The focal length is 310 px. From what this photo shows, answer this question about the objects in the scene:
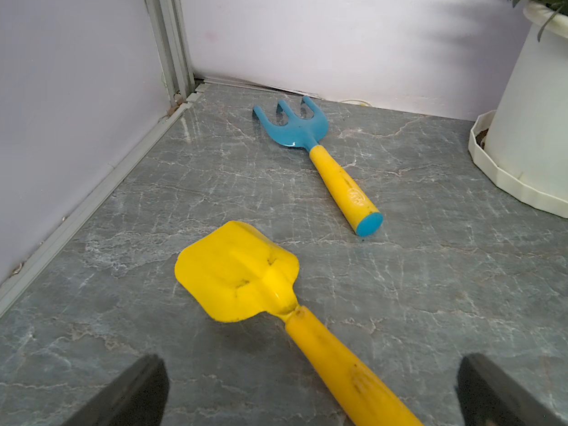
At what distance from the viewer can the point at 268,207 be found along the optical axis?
276 mm

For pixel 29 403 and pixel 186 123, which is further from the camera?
pixel 186 123

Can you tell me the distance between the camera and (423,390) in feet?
0.59

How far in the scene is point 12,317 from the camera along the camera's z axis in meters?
0.21

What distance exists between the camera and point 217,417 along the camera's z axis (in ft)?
0.57

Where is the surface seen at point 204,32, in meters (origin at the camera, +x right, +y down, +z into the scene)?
(-0.108, -0.234, 0.419)

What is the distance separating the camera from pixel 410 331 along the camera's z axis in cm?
20.2

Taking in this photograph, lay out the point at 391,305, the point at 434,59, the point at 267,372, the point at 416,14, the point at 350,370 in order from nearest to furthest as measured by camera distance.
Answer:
the point at 350,370, the point at 267,372, the point at 391,305, the point at 416,14, the point at 434,59

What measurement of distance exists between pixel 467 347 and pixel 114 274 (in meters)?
0.25

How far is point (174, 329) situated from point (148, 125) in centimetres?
30.4

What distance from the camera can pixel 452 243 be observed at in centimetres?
24.9

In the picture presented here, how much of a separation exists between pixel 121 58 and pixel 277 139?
0.681ft

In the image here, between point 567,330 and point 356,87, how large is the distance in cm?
33.6

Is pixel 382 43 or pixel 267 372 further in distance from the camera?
pixel 382 43

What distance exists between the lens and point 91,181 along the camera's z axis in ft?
1.16

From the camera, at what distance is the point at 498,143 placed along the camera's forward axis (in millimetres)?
289

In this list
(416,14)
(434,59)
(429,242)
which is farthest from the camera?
(434,59)

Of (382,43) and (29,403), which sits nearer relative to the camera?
(29,403)

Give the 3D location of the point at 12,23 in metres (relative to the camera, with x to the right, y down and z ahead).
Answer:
(-0.216, -0.142, 0.254)

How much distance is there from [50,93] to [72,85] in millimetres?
26

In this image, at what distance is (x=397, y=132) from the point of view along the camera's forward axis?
360 mm

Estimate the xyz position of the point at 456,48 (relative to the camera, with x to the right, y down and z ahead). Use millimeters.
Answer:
(215, -191, 355)

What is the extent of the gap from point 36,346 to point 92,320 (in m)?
0.03
